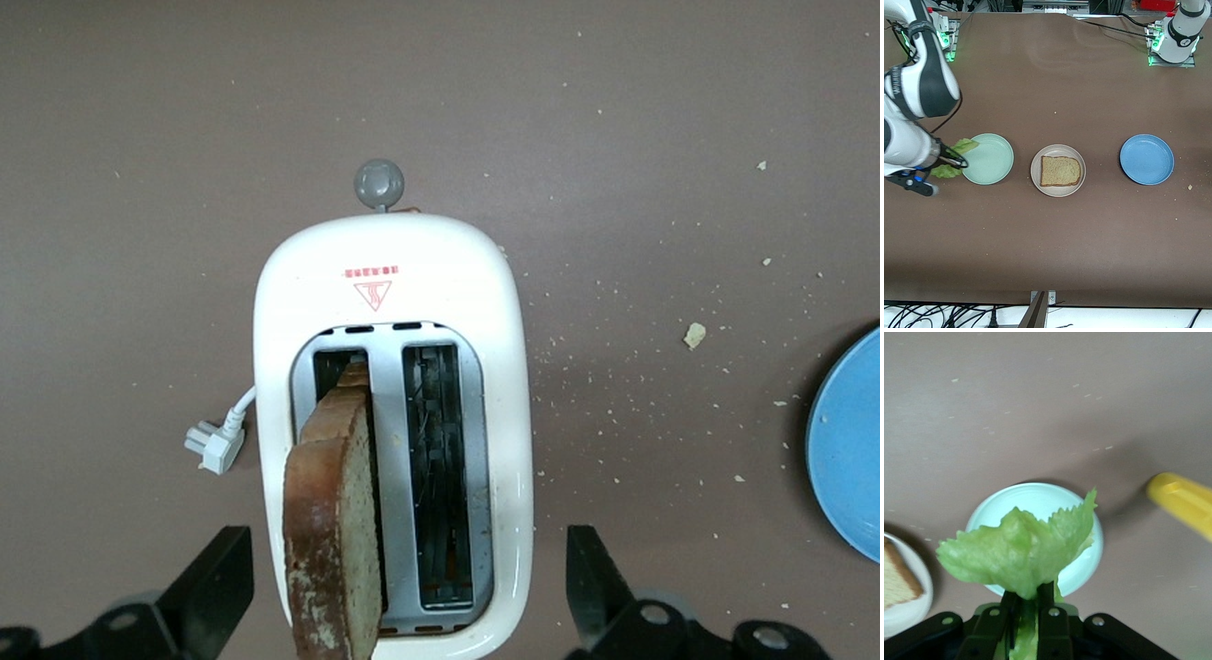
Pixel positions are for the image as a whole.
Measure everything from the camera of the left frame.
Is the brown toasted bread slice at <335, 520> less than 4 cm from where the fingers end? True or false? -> true
